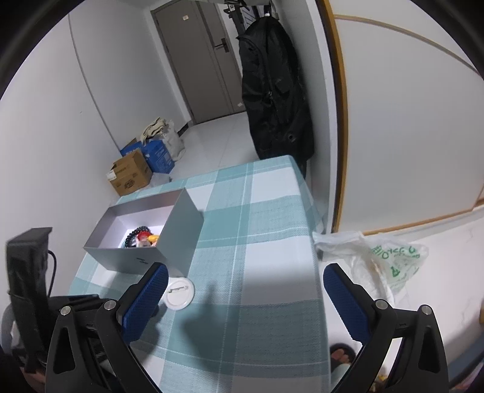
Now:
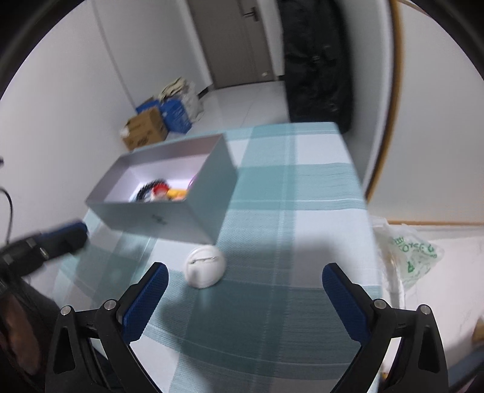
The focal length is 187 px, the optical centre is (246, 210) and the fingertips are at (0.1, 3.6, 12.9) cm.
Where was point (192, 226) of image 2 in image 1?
[165, 264]
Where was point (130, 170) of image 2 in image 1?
[118, 218]
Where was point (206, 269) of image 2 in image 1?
[180, 295]
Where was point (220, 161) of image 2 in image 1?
[185, 209]
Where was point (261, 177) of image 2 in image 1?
[222, 218]
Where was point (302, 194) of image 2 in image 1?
[253, 229]
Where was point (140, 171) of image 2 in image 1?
[126, 219]
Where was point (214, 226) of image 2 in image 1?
[185, 263]
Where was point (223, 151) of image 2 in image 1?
[187, 201]
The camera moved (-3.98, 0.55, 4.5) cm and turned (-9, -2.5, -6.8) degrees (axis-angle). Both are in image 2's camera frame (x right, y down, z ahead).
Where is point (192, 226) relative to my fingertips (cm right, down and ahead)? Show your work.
Same point in image 1: (165, 264)
Lens distortion: too large to triangulate
Depth by eye: about 14.9 cm
Right of the camera: about -4.5 cm
Down from the camera: about 1.4 cm
From the fingertips = (right, down, depth) - fingertips = (-4.5, 1.4, 14.9) - (0.1, 3.6, 12.9) = (-4.6, -2.2, 2.0) cm
Would closing now pinch that exact spot? no
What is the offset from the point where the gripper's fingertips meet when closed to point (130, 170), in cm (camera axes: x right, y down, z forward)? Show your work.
Same point in image 1: (118, 218)
Lens distortion: too large to triangulate
Depth by eye: about 25.3 cm
Right of the camera: about -18.7 cm
Down from the camera: about -6.4 cm
From the fingertips = (right, down, depth) - fingertips = (-18.7, -6.4, 25.3) - (0.1, 3.6, 12.9) = (-18.8, -10.0, 12.4) cm
Would closing now pinch that exact spot? no
